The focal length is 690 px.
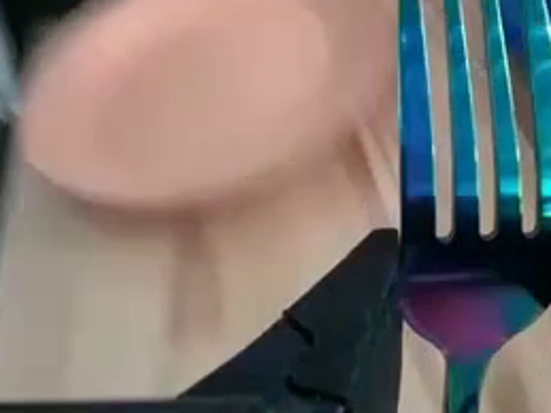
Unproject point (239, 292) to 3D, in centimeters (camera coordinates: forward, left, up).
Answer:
(36.8, 1.6, -4.3)

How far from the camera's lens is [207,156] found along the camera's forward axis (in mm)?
440

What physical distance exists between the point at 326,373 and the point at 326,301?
0.016 metres

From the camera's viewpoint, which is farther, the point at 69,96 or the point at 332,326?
the point at 69,96

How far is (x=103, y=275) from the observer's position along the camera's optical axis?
0.408 meters

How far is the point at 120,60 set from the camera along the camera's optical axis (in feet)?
1.717

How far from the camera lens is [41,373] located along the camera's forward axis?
381mm

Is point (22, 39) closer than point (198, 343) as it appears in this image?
No

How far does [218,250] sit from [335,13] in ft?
0.637

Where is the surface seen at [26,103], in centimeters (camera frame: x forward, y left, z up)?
(47.8, 15.7, 6.8)

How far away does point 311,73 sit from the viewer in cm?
45.8

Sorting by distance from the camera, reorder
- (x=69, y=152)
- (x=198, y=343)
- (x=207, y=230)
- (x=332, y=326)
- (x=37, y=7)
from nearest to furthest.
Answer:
1. (x=332, y=326)
2. (x=198, y=343)
3. (x=207, y=230)
4. (x=69, y=152)
5. (x=37, y=7)

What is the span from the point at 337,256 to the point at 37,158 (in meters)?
0.194

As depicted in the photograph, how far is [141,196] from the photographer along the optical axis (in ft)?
1.358

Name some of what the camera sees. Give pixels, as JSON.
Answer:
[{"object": "teal fork", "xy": [460, 79]}]

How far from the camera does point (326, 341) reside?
0.070m

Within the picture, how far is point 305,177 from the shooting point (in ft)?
1.320

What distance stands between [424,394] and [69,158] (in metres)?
0.263
